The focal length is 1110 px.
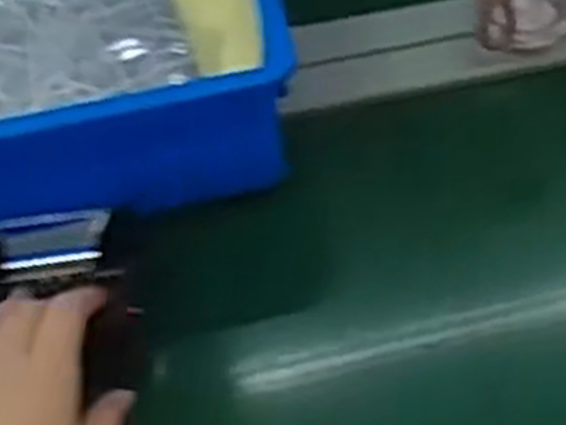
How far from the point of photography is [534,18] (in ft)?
2.31

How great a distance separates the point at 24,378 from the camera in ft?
1.69

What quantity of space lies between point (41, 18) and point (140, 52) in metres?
0.06

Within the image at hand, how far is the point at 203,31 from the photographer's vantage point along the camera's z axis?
0.67m

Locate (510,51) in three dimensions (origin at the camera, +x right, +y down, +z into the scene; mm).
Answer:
(148, -105, 708)

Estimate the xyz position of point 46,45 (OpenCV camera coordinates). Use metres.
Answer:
(-0.127, -0.093, 0.644)

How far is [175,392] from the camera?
0.83m

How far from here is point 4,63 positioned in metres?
0.64

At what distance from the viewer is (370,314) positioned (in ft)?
2.78

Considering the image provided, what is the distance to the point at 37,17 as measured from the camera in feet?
2.14

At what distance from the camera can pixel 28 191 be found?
1.985ft

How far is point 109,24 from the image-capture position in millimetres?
657

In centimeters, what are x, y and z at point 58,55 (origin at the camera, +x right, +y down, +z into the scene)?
(-12.1, -8.7, 64.1)
